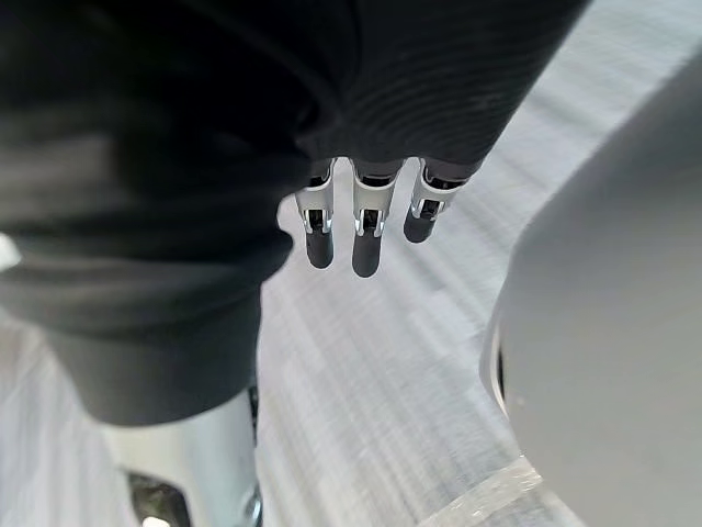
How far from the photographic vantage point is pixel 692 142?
0.362 ft

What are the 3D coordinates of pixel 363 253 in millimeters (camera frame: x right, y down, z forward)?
(12, -13, 175)

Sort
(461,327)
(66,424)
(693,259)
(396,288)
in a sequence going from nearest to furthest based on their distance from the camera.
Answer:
(693,259), (461,327), (396,288), (66,424)

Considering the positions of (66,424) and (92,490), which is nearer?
(92,490)

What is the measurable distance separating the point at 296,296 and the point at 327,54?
712mm

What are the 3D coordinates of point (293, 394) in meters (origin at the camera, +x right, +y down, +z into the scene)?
(-0.098, 0.239, 0.669)

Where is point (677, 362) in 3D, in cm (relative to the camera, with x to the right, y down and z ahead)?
(10.0, 2.6, 9.7)

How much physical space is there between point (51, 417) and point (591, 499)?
1.466 m

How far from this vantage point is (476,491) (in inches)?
18.63

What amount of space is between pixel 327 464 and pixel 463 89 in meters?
0.644

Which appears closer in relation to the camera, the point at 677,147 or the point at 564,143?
the point at 677,147

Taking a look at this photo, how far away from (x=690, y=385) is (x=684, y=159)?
0.245ft

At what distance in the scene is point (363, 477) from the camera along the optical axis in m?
0.552

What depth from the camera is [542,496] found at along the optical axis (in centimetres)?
43.7

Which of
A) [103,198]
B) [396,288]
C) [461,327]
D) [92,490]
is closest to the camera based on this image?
[103,198]

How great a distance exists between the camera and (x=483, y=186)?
61.9 cm

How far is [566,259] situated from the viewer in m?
0.132

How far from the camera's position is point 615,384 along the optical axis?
0.111 m

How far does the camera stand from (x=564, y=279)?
0.428ft

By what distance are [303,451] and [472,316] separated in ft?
1.298

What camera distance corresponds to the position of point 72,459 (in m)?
0.944

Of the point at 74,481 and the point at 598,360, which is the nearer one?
the point at 598,360

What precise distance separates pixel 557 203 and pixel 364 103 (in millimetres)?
162
